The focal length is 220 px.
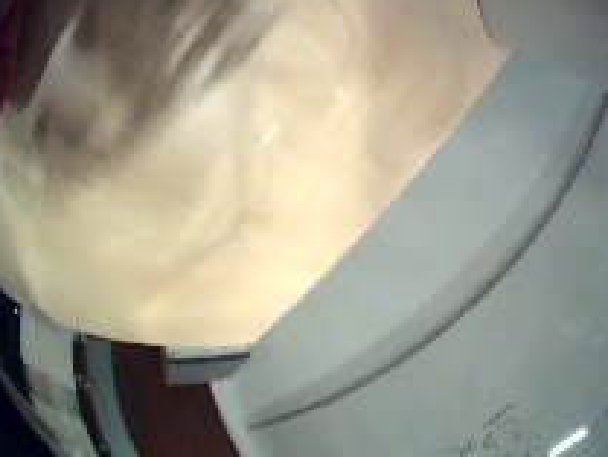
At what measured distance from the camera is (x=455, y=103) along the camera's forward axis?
0.540ft

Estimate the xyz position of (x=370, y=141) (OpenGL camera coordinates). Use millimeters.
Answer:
(54, 70, -162)

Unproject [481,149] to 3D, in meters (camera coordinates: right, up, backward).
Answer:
(0.518, 0.212, -0.478)

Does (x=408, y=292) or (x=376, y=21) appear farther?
(x=408, y=292)

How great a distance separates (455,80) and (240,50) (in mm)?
192

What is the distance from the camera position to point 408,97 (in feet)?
0.47

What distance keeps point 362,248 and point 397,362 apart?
394mm

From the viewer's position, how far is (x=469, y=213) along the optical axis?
507 millimetres

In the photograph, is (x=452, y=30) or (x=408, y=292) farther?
(x=408, y=292)

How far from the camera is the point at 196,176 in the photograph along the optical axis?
131 millimetres

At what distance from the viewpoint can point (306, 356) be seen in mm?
855

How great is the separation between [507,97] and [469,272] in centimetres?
56.2

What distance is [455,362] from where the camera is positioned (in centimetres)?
48.9

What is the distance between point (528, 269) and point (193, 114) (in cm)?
71.5

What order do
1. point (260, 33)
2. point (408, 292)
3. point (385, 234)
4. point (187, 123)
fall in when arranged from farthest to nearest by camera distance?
1. point (385, 234)
2. point (408, 292)
3. point (187, 123)
4. point (260, 33)

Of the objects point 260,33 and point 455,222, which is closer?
point 260,33

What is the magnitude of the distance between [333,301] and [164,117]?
783 millimetres

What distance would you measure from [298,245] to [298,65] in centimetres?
16.1

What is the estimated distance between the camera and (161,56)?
76 millimetres

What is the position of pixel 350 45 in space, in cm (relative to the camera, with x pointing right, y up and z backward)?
(2.4, 11.0, -10.0)

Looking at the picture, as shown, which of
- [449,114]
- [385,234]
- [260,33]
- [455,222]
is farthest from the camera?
[385,234]

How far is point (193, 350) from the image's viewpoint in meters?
0.86

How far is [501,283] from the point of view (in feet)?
1.42
